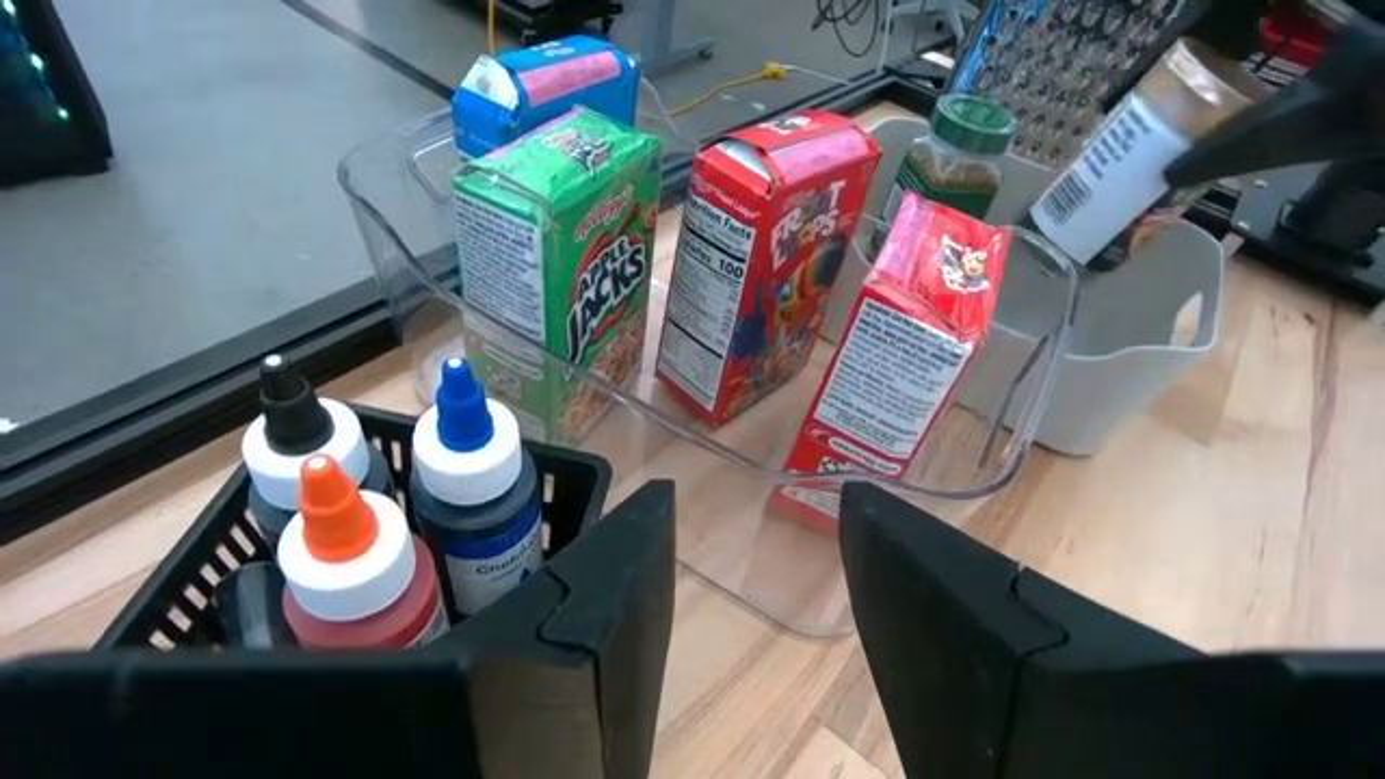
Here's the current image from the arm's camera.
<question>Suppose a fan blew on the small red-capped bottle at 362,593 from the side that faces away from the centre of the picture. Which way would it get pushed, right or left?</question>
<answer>right</answer>
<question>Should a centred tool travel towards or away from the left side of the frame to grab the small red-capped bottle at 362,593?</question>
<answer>towards</answer>
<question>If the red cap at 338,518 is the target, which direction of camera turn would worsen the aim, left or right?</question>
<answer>right</answer>
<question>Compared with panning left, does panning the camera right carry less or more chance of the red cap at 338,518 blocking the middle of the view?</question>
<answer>less</answer>
